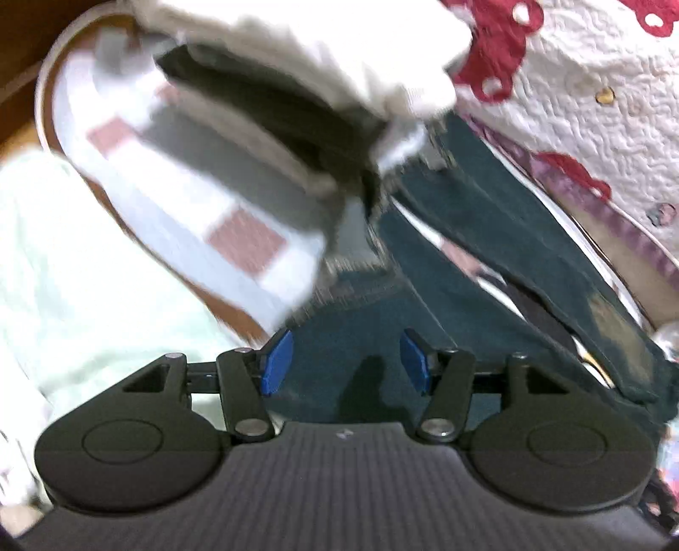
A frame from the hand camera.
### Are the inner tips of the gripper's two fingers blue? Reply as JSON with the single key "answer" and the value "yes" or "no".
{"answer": "yes"}

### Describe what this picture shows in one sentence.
A gripper with two blue-tipped fingers is held over a dark garment with frayed edges, surrounded by other fabrics, including a white quilted one with red shapes and a pale green one.

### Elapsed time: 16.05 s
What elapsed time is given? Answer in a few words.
16.05 seconds

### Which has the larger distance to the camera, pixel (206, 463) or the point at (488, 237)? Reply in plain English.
The farther one is the point at (488, 237).

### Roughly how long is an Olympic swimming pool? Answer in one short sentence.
An Olympic swimming pool is 50 metres long.

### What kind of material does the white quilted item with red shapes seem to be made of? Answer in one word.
Fabric

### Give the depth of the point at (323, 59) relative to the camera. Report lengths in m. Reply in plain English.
0.209 m from the camera.

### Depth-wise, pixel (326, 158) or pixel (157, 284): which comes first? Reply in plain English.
Pixel (157, 284), by the look of it.

